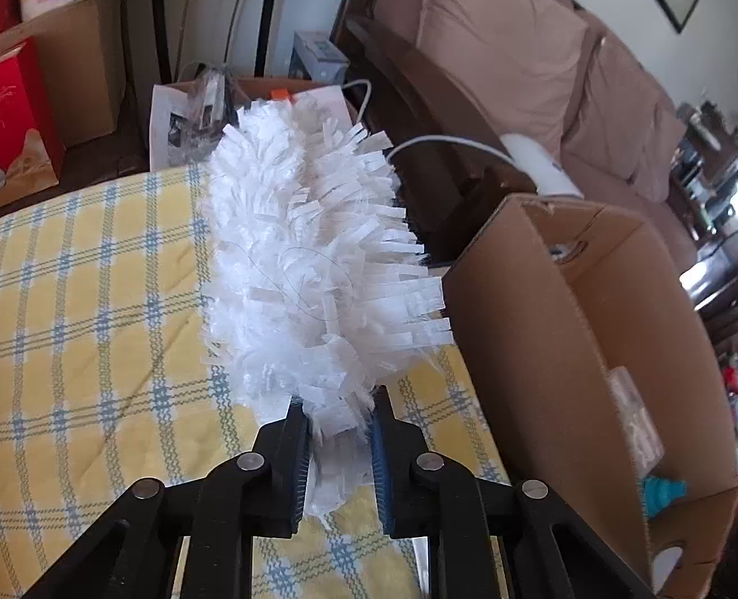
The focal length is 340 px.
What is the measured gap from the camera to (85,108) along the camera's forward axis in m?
0.364

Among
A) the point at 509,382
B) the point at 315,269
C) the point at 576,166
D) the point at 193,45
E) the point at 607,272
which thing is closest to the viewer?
the point at 315,269

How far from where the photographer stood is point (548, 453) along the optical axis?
18.8cm

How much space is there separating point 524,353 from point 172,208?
24.0 centimetres

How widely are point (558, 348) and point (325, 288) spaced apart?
14.1cm

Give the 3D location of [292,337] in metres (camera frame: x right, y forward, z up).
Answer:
(-0.024, 0.110, -0.012)

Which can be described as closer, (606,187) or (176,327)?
(176,327)

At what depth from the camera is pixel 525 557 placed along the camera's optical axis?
0.177 feet

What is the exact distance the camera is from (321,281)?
119mm

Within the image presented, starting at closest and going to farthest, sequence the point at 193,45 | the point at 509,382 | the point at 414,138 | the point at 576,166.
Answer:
the point at 509,382, the point at 414,138, the point at 193,45, the point at 576,166

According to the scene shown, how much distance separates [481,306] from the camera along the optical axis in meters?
0.235

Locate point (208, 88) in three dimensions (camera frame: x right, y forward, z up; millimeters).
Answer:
(-240, 435, 336)

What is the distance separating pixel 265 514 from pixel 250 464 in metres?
0.014

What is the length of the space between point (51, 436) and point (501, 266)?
0.901ft

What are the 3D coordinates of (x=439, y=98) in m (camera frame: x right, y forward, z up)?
(0.103, 0.426, 0.279)

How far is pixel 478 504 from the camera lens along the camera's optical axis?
0.204 feet

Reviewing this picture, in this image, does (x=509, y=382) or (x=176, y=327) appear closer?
(x=176, y=327)

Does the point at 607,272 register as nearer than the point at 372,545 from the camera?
No

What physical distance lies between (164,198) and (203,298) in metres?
0.083

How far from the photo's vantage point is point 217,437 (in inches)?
5.58

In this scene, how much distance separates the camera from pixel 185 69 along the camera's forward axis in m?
0.635

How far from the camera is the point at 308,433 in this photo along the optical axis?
9.6 cm
